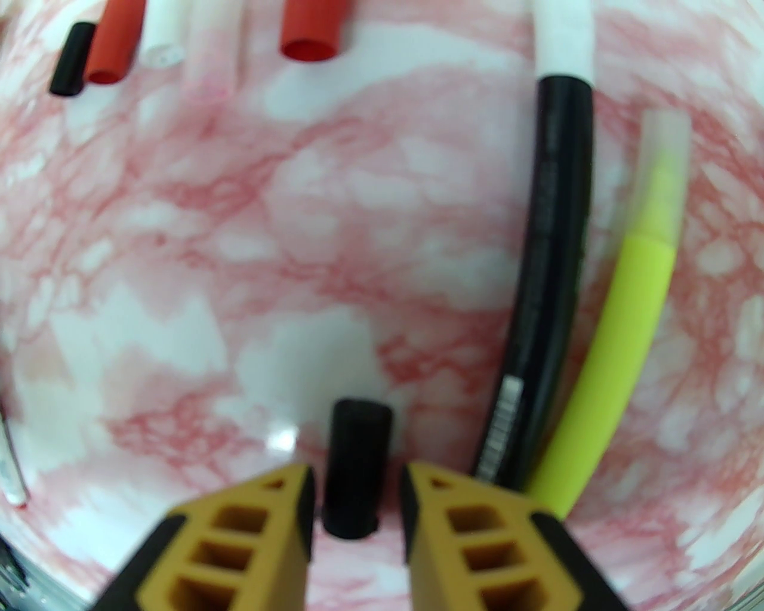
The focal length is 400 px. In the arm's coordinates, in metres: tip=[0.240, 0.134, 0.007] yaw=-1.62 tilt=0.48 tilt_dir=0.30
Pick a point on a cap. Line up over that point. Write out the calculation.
Cap: pixel (362, 425)
Going straight down, the gripper lands at: (368, 484)
Error right in the image ≈ -0.002 m
Error up in the image ≈ 0.017 m
Image right, in the arm's axes = (cos(yaw), sin(yaw)) = (cos(-1.62), sin(-1.62)) = (-0.049, -0.999)
Image up, in the arm's axes = (-sin(yaw), cos(yaw)) = (0.999, -0.049)
Move = error right × image right + error up × image up = -0.002 × (-0.049, -0.999) + 0.017 × (0.999, -0.049) = (0.017, 0.001) m
Goal = tip + move = (0.240, 0.134) + (0.017, 0.001) = (0.257, 0.135) m
Distance to move = √(0.017² + 0.001²) = 0.017 m
Already lined up (within 0.02 m)? 0.017 < 0.02, so yes
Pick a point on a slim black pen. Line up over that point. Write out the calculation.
Slim black pen: pixel (555, 236)
Going straight down, the gripper lands at: (368, 484)
Error right in the image ≈ 0.040 m
Error up in the image ≈ 0.059 m
Image right, in the arm's axes = (cos(yaw), sin(yaw)) = (cos(-1.62), sin(-1.62)) = (-0.049, -0.999)
Image up, in the arm's axes = (-sin(yaw), cos(yaw)) = (0.999, -0.049)
Move = error right × image right + error up × image up = 0.040 × (-0.049, -0.999) + 0.059 × (0.999, -0.049) = (0.057, -0.043) m
Goal = tip + move = (0.240, 0.134) + (0.057, -0.043) = (0.297, 0.091) m
Distance to move = √(0.057² + (-0.043)²) = 0.071 m
Already lined up (within 0.02 m)? 0.071 ≥ 0.02, so no
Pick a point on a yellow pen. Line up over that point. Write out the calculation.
Yellow pen: pixel (635, 300)
Going straight down, the gripper lands at: (368, 484)
Error right in the image ≈ 0.062 m
Error up in the image ≈ 0.046 m
Image right, in the arm's axes = (cos(yaw), sin(yaw)) = (cos(-1.62), sin(-1.62)) = (-0.049, -0.999)
Image up, in the arm's axes = (-sin(yaw), cos(yaw)) = (0.999, -0.049)
Move = error right × image right + error up × image up = 0.062 × (-0.049, -0.999) + 0.046 × (0.999, -0.049) = (0.043, -0.064) m
Goal = tip + move = (0.240, 0.134) + (0.043, -0.064) = (0.283, 0.070) m
Distance to move = √(0.043² + (-0.064)²) = 0.077 m
Already lined up (within 0.02 m)? 0.077 ≥ 0.02, so no
